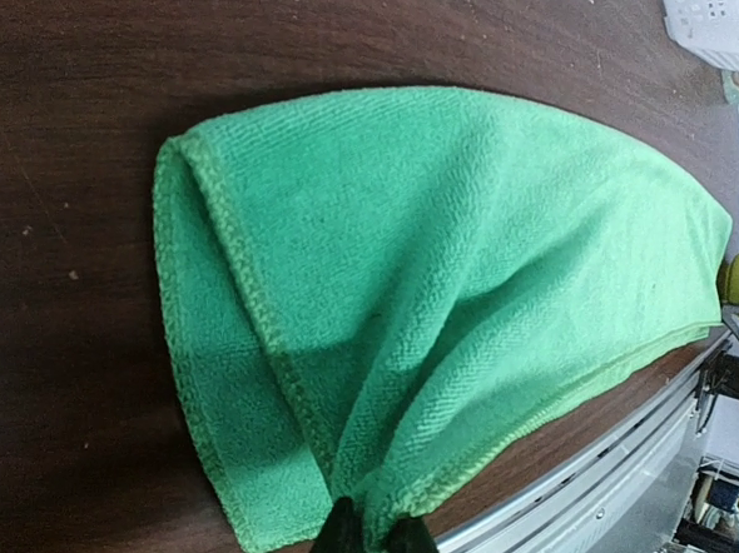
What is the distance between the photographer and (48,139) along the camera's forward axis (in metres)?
0.077

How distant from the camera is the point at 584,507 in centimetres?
26.0

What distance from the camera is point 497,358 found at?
0.150 metres

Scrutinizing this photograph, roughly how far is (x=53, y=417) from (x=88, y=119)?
75mm

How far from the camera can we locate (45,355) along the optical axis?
0.082 m

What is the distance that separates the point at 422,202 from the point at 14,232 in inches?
4.50

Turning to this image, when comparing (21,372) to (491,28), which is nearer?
(21,372)

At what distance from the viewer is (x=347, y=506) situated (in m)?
0.083

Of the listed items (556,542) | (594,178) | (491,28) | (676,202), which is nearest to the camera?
(491,28)

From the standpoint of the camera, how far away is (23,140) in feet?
0.240

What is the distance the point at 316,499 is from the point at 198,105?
0.123 m

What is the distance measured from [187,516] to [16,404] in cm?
6.0

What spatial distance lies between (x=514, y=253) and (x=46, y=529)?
0.190 metres

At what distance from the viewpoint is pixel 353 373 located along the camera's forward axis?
0.408ft

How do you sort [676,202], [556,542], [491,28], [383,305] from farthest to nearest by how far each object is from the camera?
[676,202] → [556,542] → [491,28] → [383,305]

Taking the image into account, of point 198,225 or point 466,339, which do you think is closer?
point 198,225

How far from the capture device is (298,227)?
110 mm

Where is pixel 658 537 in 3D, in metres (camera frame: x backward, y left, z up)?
(-0.521, -0.513, -0.453)

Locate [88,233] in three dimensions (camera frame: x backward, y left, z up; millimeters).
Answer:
(-86, 67, 11)

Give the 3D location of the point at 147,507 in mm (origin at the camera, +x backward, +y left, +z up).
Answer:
(-98, 65, -67)

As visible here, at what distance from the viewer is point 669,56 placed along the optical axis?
0.901 ft

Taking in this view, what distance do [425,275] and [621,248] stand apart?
160 mm
